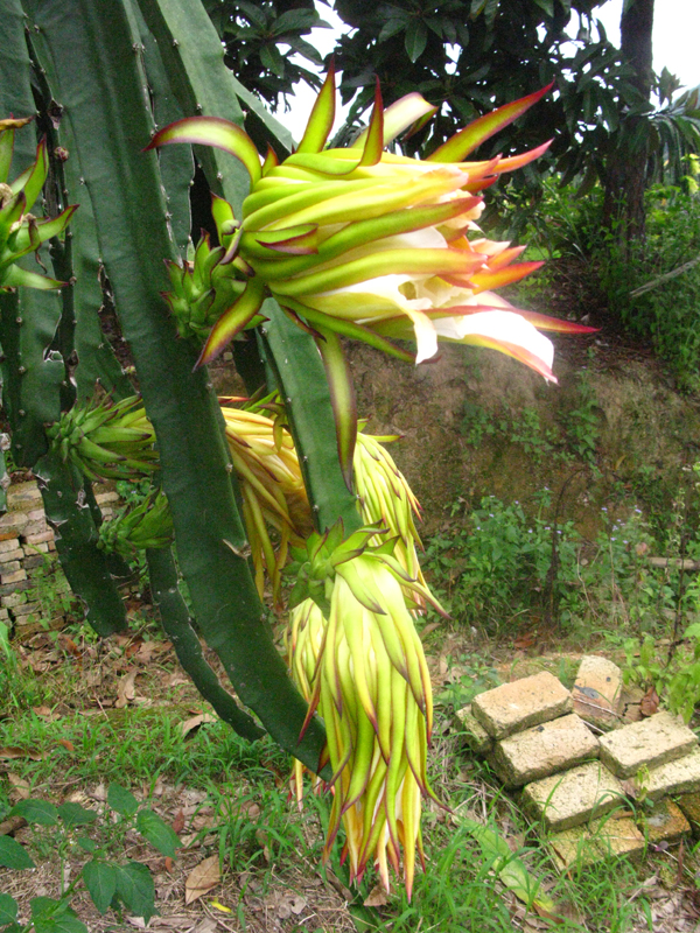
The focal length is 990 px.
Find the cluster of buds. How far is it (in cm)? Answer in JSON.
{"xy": [373, 240], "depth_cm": 51.9}
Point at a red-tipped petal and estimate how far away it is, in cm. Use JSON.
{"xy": [484, 128], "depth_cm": 54.1}
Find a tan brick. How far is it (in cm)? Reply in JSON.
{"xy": [522, 704], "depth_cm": 186.7}
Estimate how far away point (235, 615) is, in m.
0.727
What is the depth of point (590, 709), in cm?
199.1
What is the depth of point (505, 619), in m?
2.598
